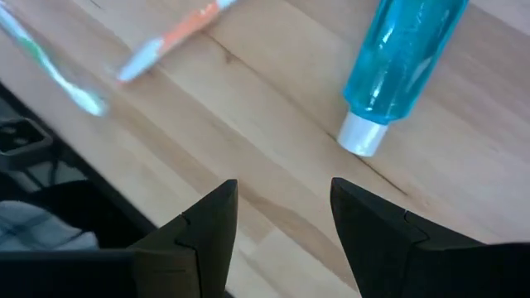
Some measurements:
the white cap near [362, 135] depth value - 6 inches
